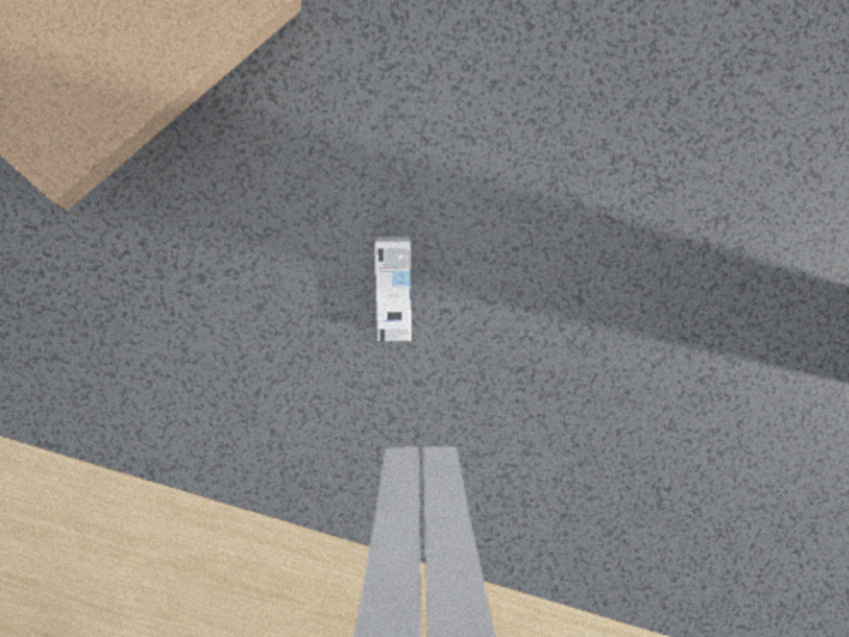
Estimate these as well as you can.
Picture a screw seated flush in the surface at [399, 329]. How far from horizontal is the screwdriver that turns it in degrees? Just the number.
89
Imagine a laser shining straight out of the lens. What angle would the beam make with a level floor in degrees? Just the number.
74
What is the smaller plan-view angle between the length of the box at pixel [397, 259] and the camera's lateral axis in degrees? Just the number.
90
